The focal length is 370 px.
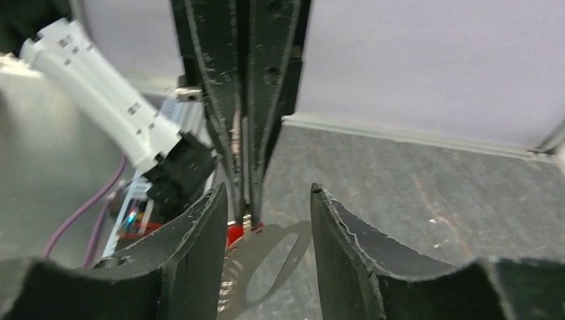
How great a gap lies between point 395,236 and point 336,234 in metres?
0.55

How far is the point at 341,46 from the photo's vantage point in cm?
69.3

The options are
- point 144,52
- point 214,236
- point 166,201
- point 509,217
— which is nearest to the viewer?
point 214,236

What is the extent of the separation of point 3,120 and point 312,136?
557 mm

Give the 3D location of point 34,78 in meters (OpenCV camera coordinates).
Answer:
(-0.485, -0.159, 0.703)

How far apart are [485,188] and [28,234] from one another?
77.3 centimetres

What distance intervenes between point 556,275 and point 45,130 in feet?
2.43

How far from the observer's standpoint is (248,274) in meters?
0.53

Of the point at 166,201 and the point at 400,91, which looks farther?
the point at 400,91

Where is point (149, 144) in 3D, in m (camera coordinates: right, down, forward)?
(-0.161, -0.019, 0.442)

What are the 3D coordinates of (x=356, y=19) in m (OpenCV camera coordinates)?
(0.131, -0.248, 0.650)

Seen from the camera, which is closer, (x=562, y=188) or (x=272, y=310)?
(x=272, y=310)

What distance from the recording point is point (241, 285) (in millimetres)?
521

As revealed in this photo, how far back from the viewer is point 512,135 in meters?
0.84

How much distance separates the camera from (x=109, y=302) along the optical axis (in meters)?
0.04

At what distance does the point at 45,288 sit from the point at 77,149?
668 mm

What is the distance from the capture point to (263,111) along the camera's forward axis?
0.622ft

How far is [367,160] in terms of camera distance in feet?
2.34

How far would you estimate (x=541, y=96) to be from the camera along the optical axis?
75.4 cm

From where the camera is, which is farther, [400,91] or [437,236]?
[400,91]

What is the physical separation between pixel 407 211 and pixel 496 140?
1.199ft

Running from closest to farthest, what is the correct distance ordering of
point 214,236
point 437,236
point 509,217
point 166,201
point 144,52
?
point 214,236, point 166,201, point 437,236, point 509,217, point 144,52

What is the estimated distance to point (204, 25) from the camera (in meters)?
0.17
